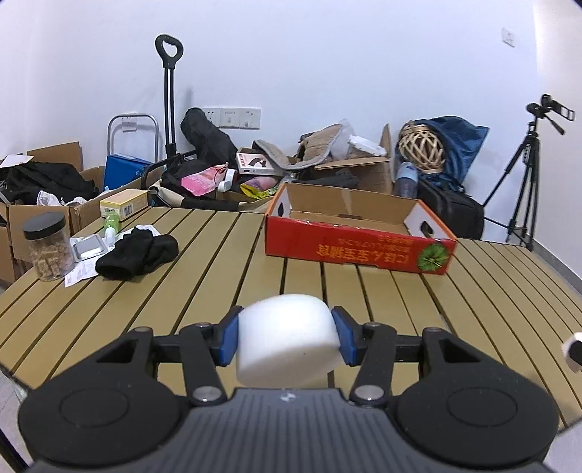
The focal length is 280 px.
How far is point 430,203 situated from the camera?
68.1cm

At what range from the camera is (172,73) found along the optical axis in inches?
32.15

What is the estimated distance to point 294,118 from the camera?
110.0 centimetres

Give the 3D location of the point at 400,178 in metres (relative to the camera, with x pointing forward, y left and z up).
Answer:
(0.786, -0.333, 0.178)

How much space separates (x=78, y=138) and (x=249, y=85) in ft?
3.264

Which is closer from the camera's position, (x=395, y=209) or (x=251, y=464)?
(x=251, y=464)

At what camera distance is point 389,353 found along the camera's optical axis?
7.8 centimetres

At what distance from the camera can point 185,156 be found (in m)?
0.965

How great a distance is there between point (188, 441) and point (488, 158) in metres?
1.527

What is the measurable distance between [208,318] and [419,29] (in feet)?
4.431

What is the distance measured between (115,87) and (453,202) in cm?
155.3

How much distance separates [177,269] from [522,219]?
5.130 ft

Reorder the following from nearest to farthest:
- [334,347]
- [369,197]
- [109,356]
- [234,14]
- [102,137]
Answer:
1. [109,356]
2. [334,347]
3. [369,197]
4. [234,14]
5. [102,137]

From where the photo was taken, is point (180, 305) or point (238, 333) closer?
point (238, 333)

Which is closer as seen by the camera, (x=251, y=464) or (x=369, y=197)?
(x=251, y=464)

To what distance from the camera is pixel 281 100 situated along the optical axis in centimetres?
106.8

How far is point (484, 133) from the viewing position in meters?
0.858

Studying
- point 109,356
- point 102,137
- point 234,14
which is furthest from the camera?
point 102,137

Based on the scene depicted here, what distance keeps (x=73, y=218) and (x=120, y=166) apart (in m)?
0.517

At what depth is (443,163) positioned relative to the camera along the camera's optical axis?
3.105 ft

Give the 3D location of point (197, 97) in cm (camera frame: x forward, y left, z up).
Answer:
(106.6, 41.2, 61.8)

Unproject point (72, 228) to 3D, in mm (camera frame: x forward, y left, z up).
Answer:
(632, 645, 30)

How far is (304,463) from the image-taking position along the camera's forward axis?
0.037 m
